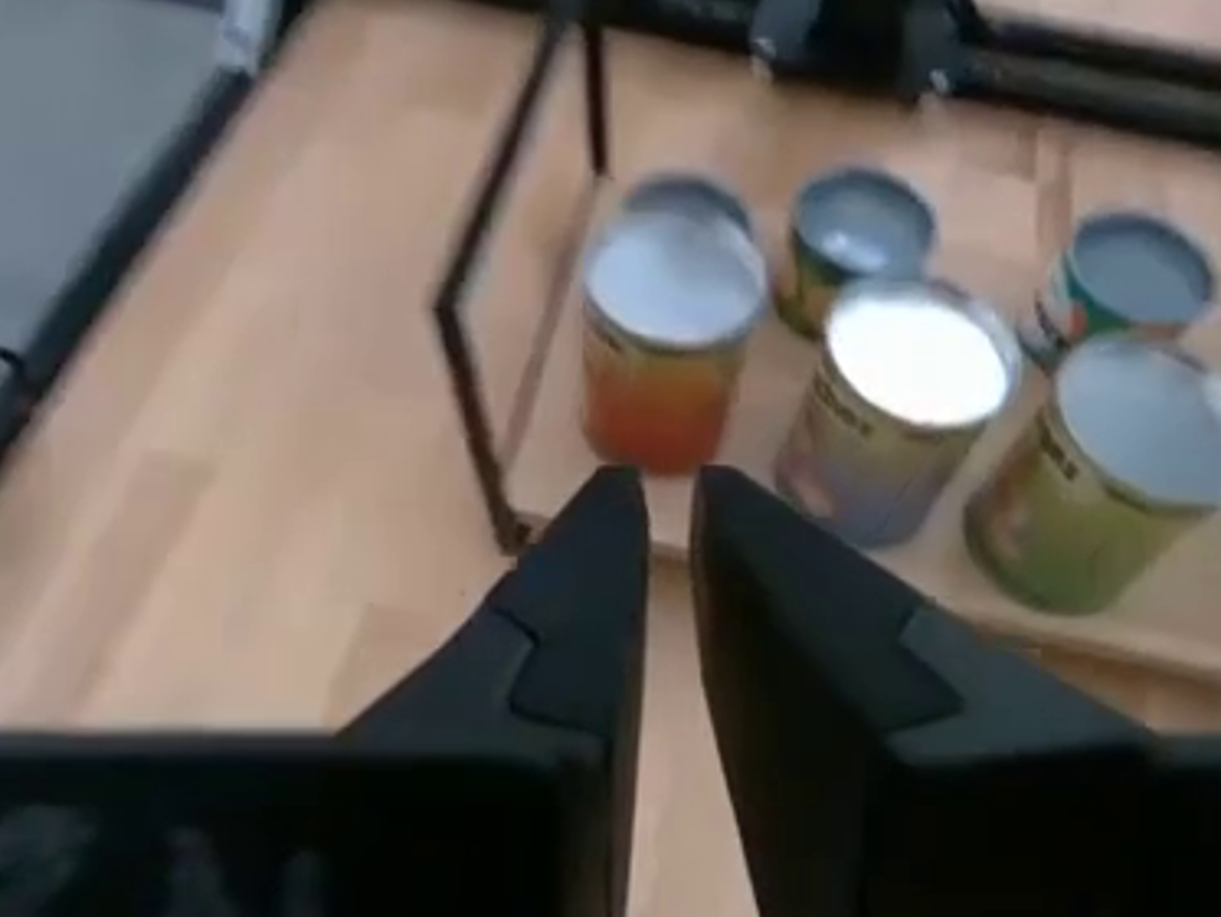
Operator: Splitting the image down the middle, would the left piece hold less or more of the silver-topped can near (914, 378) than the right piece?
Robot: Less
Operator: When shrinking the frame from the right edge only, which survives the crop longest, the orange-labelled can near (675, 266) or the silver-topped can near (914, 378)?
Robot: The orange-labelled can
